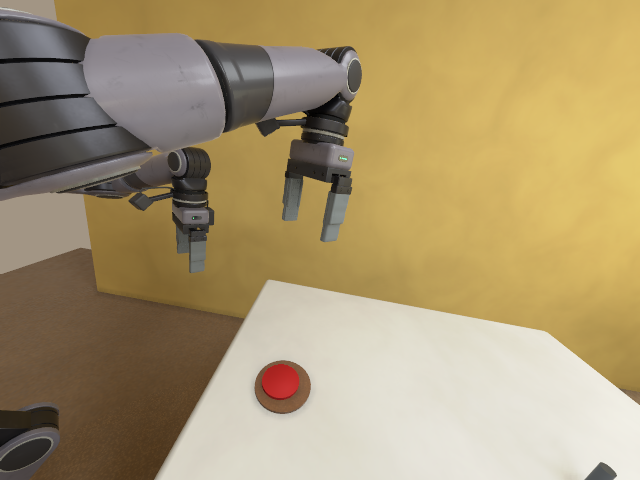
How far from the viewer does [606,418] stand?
1.873ft

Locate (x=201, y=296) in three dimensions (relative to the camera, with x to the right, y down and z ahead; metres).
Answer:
(-0.854, 0.407, 1.666)

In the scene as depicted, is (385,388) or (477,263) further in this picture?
(477,263)

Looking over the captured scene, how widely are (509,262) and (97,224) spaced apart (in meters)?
2.686

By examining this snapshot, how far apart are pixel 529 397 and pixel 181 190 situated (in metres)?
0.958

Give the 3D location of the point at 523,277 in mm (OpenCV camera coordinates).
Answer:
(1314, 242, 1492)

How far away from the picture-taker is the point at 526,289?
1518mm

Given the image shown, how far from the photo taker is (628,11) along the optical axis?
3.470 ft

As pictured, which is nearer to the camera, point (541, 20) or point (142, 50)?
point (142, 50)

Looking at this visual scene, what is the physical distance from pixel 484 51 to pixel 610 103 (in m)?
0.707

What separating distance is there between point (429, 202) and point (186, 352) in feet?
5.519

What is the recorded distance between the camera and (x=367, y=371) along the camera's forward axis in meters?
0.574

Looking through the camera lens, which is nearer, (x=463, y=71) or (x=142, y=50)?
(x=142, y=50)

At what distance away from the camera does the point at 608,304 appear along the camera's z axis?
4.990 feet

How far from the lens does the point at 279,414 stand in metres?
0.442

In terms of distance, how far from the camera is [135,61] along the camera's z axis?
14.1 cm

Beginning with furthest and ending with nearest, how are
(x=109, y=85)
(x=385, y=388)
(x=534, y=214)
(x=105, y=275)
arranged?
(x=105, y=275) > (x=534, y=214) > (x=385, y=388) > (x=109, y=85)

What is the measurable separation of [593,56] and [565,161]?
481 mm

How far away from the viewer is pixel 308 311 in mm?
756

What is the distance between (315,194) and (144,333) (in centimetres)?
135.6

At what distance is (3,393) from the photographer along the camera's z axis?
1003 millimetres

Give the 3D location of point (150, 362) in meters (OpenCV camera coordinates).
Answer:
(-0.921, 0.666, 1.256)

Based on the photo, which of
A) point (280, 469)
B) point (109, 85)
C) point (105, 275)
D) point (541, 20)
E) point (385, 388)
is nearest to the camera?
point (109, 85)
